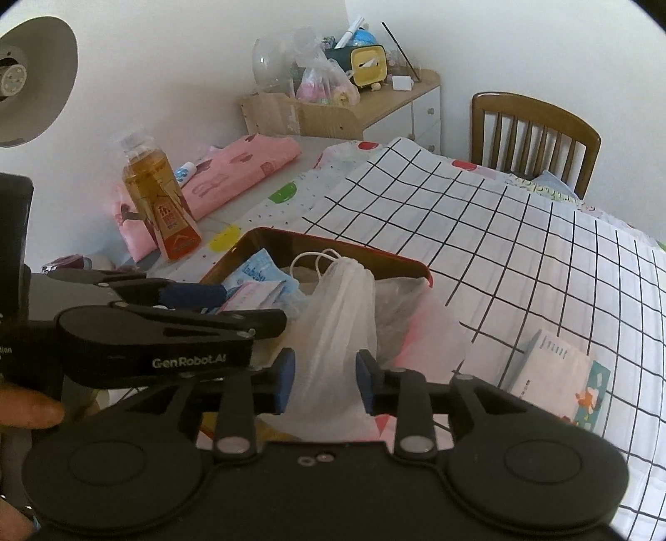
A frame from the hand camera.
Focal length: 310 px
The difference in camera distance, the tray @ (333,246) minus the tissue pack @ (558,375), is 8.5 centimeters.
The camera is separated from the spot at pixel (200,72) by 55.8 centimeters.
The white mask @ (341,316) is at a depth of 15.8 centimeters.
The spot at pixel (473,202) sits 37.2 centimeters from the camera.
